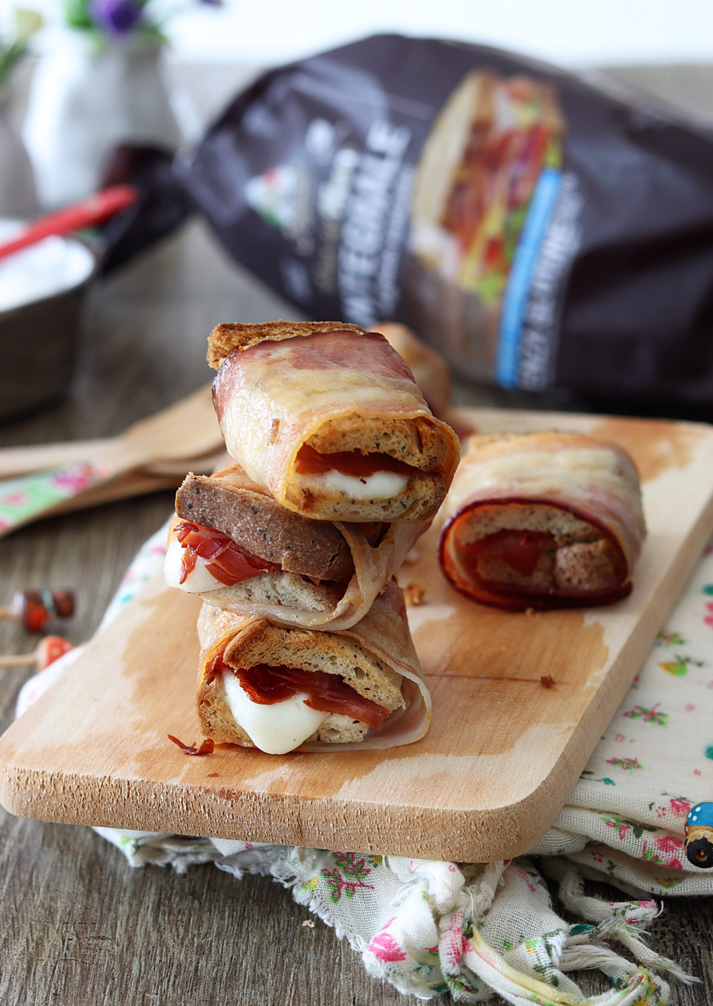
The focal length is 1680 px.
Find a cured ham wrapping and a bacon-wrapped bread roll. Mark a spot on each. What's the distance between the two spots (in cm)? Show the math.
Cured ham wrapping: pixel (329, 423), depth ≈ 47.1 cm
Bacon-wrapped bread roll: pixel (277, 554), depth ≈ 48.9 cm
Offset in the image plane ≈ 4.1 cm
Depth offset = 48.9 − 47.1 = 1.8 cm
Total distance = √(offset in the image plane² + depth offset²) = √(4.1² + 1.8²) = 4.5 cm
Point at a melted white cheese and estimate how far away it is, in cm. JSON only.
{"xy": [272, 718], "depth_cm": 50.1}
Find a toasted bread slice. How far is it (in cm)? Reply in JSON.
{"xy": [293, 656], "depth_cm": 50.2}
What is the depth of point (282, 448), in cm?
47.4
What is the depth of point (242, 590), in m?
0.50
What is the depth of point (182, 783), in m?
0.49
